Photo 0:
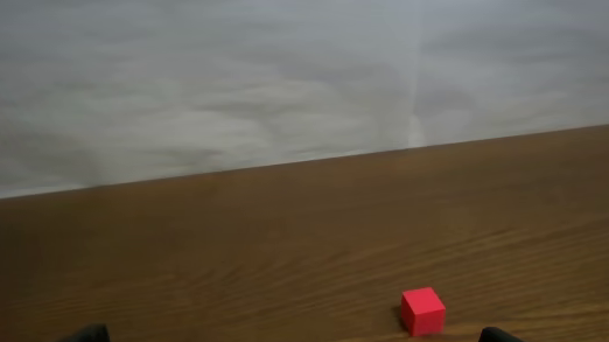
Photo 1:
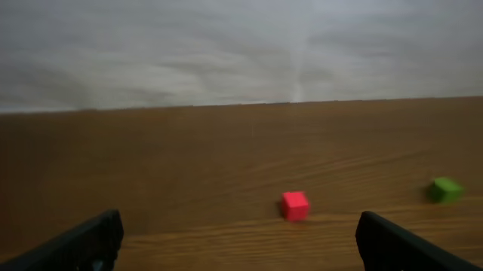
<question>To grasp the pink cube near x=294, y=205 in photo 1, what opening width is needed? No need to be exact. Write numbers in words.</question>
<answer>Four centimetres.</answer>
